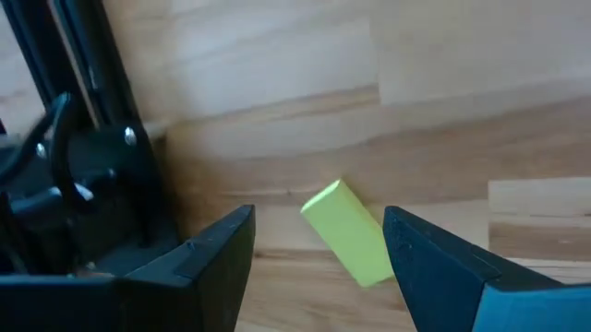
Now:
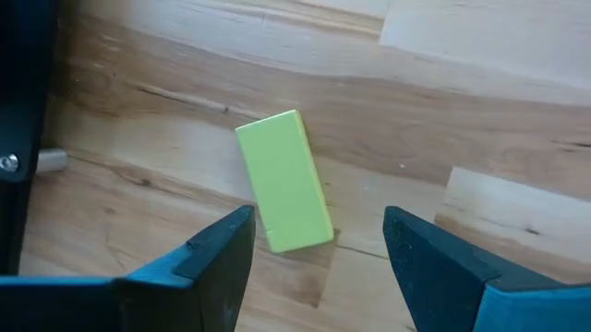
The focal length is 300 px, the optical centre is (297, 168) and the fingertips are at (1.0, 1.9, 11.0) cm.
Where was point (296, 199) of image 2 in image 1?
[364, 245]
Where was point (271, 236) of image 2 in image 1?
[356, 276]
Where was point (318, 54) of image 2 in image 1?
[338, 131]
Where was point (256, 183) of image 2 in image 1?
[326, 238]
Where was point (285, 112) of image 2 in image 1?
[333, 183]
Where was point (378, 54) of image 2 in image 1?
[385, 114]
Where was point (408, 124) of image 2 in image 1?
[433, 159]
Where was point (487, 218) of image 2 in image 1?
[539, 214]
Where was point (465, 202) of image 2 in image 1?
[513, 206]
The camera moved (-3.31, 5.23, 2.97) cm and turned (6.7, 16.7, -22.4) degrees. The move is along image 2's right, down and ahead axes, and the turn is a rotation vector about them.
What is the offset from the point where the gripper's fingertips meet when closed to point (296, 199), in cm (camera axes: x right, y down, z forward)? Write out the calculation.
Same point in image 1: (364, 245)
Lens distortion: small
With the camera's turn undone = (364, 245) rotated by (-6.7, -16.7, 22.4) degrees = (236, 286)
Disparity in y = 286 - 199 = 87 px
Pixels from centre = 286 - 168 = 118 px
Depth = (focal length × move down - pixels from centre × move ahead) / disparity = (300 × 5.23 - 118 × 2.97) / 87 = (1569 - 350.46) / 87 = 1218.54 / 87 = 14.0 cm
Right of the camera = (x - centre x) × depth / focal length = (296 - 297) × 14.0 / 300 = 0.0 cm
Down from the camera = (y - centre y) × depth / focal length = (199 - 168) × 14.0 / 300 = 1.4 cm
Offset = (right, down, depth) - fingertips = (0.0, 1.4, 14.0) - (1.0, 1.9, 11.0) = (-1.0, -0.5, 3.0) cm
If I closed now, would that point be between the fingertips? no
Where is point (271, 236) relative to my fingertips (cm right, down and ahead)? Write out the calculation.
Same point in image 1: (356, 276)
Lens distortion: small
With the camera's turn undone = (356, 276) rotated by (-6.7, -16.7, 22.4) degrees = (215, 316)
Disparity in y = 316 - 236 = 80 px
Pixels from centre = 316 - 168 = 148 px
Depth = (focal length × move down - pixels from centre × move ahead) / disparity = (300 × 5.23 - 148 × 2.97) / 80 = (1569 - 439.56) / 80 = 1129.44 / 80 = 14.1 cm
Right of the camera = (x - centre x) × depth / focal length = (271 - 297) × 14.1 / 300 = -1.2 cm
Down from the camera = (y - centre y) × depth / focal length = (236 - 168) × 14.1 / 300 = 3.2 cm
Offset = (right, down, depth) - fingertips = (-1.2, 3.2, 14.1) - (1.0, 1.9, 11.0) = (-2.2, 1.3, 3.1) cm
If I closed now, would that point be between the fingertips? no
